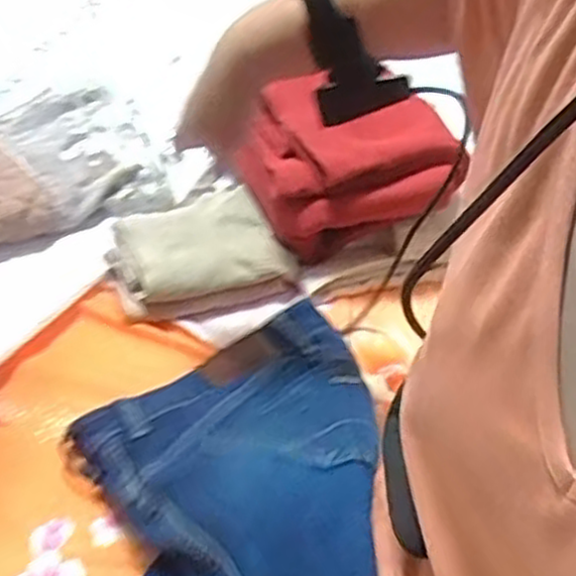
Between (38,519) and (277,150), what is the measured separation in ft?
1.319

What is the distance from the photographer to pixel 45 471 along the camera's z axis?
637 mm

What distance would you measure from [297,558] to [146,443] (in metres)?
0.221

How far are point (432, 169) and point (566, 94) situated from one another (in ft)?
1.659

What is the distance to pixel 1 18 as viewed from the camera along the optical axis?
102.9 centimetres

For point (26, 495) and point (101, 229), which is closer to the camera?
point (26, 495)

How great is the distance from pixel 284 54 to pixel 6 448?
391 millimetres

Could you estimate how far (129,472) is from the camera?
1.919 feet

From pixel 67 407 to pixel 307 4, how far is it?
39.9 centimetres

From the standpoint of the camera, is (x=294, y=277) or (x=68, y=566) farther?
(x=294, y=277)

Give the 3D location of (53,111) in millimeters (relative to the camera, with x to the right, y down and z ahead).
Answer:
(-274, -207, 906)

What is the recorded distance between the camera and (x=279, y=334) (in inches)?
27.71

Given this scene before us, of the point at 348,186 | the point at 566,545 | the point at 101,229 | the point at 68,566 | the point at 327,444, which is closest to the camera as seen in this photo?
the point at 566,545

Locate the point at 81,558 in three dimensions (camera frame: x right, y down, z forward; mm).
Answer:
(-151, 197, 588)

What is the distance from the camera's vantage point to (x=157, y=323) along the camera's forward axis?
0.748m

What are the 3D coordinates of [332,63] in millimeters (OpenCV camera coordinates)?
(31, -155, 524)

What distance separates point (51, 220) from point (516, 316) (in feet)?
2.089

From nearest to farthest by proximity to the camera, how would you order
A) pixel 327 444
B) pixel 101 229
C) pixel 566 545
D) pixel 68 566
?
pixel 566 545, pixel 327 444, pixel 68 566, pixel 101 229

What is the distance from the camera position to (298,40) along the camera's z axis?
51.1 cm

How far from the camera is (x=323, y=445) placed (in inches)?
20.00

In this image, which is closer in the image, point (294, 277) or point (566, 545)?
point (566, 545)

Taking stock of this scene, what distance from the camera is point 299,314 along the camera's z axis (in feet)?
2.358

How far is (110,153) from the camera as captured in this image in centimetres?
85.0
